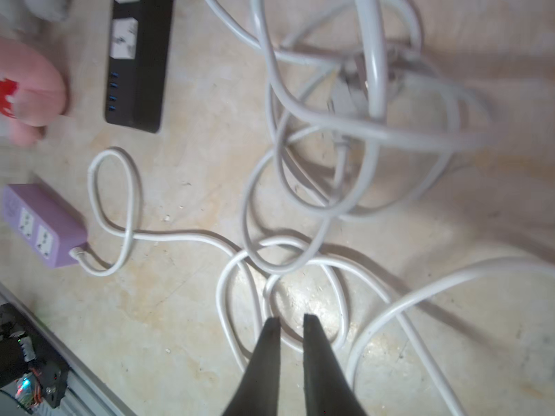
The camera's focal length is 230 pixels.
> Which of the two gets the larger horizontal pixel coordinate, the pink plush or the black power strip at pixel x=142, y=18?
the black power strip
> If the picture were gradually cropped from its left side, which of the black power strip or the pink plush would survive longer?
the black power strip
